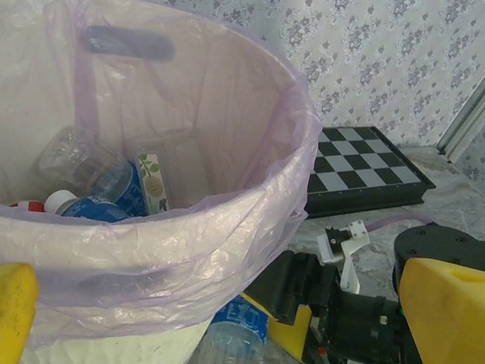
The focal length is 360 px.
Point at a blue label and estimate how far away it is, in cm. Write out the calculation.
Pixel: (94, 208)
Opposite edges: (71, 205), (126, 213)
Apparent size = √((126 − 71)² + (213 − 205)²) = 56 px
True size ≈ 4.6 cm
Distance = focal length × true size ÷ apparent size = 360 × 4.6 ÷ 56 = 29.6 cm
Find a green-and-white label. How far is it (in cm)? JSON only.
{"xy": [156, 200], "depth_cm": 35.2}
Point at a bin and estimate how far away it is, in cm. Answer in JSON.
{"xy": [10, 69], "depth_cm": 31.1}
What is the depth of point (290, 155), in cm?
19.1
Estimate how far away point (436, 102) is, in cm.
77.0
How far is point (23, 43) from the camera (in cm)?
30.9
